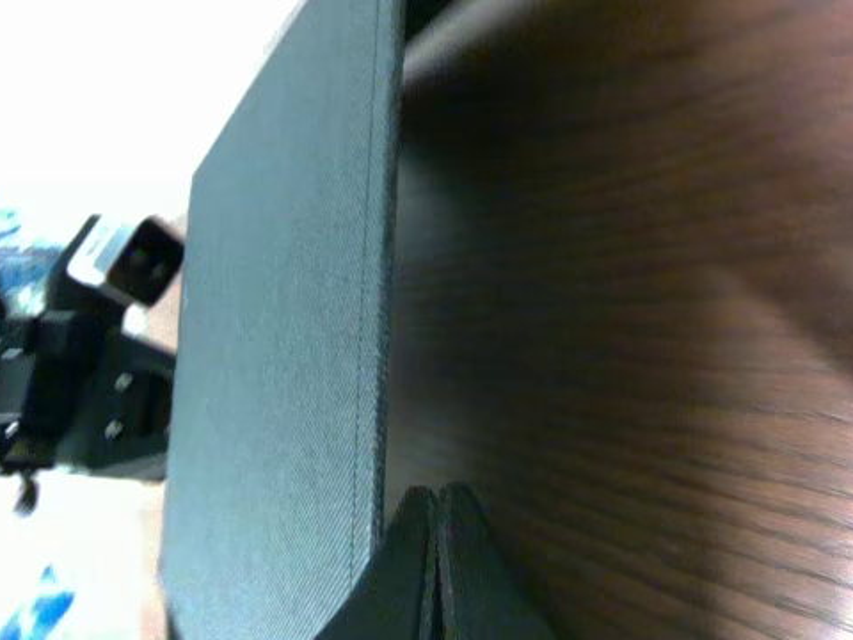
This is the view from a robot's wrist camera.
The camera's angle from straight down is 56°.
